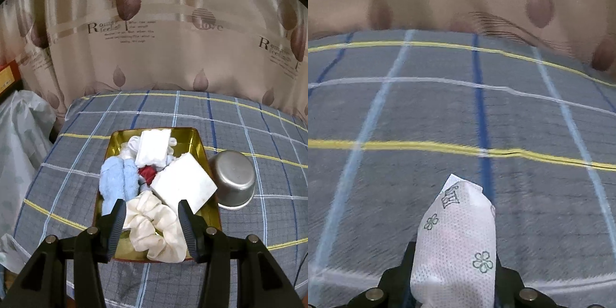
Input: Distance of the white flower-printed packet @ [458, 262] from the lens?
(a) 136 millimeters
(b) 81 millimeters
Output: b
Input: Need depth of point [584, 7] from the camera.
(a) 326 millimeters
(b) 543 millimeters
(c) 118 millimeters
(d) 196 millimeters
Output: a
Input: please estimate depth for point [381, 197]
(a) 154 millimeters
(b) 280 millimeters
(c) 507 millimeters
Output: a
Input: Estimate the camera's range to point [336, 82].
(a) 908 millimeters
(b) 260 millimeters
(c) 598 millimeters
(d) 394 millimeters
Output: b
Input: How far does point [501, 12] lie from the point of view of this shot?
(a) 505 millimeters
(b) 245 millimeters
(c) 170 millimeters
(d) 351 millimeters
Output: d
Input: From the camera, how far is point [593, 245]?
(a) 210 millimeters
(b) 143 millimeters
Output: b
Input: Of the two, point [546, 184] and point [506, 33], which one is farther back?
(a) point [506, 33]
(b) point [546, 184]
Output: a
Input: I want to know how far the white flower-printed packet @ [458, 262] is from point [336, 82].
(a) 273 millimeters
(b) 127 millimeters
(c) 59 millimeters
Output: a
